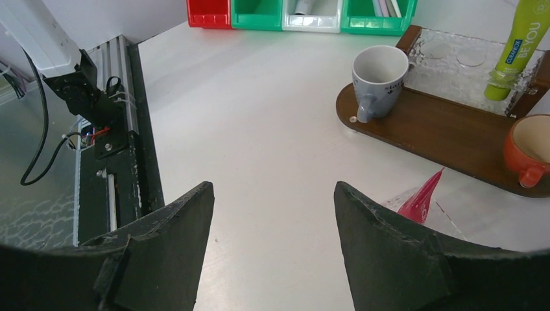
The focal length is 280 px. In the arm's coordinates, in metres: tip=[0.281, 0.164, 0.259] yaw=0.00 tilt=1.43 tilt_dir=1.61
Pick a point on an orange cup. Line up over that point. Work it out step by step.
Orange cup: pixel (528, 138)
Spot straight below the gripper: (325, 263)
Offset right in the picture ≈ 0.242 m
Offset up in the picture ≈ 0.111 m
Picture right, in the arm's axes = (cos(yaw), sin(yaw)) = (cos(0.00), sin(0.00)) = (1.000, 0.000)
Picture up, in the arm's axes = (-sin(yaw), cos(yaw)) = (0.000, 1.000)
Move = offset right × picture right + offset up × picture up = 0.242 × (1.000, 0.000) + 0.111 × (0.000, 1.000) = (0.242, 0.111) m
New position = tip + move = (0.281, 0.164) + (0.242, 0.111) = (0.523, 0.275) m
Distance to move = √(0.242² + 0.111²) = 0.266 m
Lined up before moving (within 0.02 m)? 0.266 ≥ 0.02, so no
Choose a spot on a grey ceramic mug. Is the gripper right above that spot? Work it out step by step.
Grey ceramic mug: pixel (381, 63)
Spot straight below the gripper: (325, 263)
Offset right in the picture ≈ 0.105 m
Offset up in the picture ≈ 0.238 m
Picture right, in the arm's axes = (cos(yaw), sin(yaw)) = (cos(0.00), sin(0.00)) = (1.000, 0.000)
Picture up, in the arm's axes = (-sin(yaw), cos(yaw)) = (0.000, 1.000)
Move = offset right × picture right + offset up × picture up = 0.105 × (1.000, 0.000) + 0.238 × (0.000, 1.000) = (0.105, 0.238) m
New position = tip + move = (0.281, 0.164) + (0.105, 0.238) = (0.386, 0.402) m
Distance to move = √(0.105² + 0.238²) = 0.260 m
Lined up (within 0.02 m)? 0.260 ≥ 0.02, so no
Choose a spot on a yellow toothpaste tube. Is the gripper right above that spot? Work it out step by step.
Yellow toothpaste tube: pixel (532, 17)
Spot straight below the gripper: (325, 263)
Offset right in the picture ≈ 0.265 m
Offset up in the picture ≈ 0.232 m
Picture right, in the arm's axes = (cos(yaw), sin(yaw)) = (cos(0.00), sin(0.00)) = (1.000, 0.000)
Picture up, in the arm's axes = (-sin(yaw), cos(yaw)) = (0.000, 1.000)
Move = offset right × picture right + offset up × picture up = 0.265 × (1.000, 0.000) + 0.232 × (0.000, 1.000) = (0.265, 0.232) m
New position = tip + move = (0.281, 0.164) + (0.265, 0.232) = (0.546, 0.396) m
Distance to move = √(0.265² + 0.232²) = 0.352 m
Lined up (within 0.02 m)? 0.352 ≥ 0.02, so no
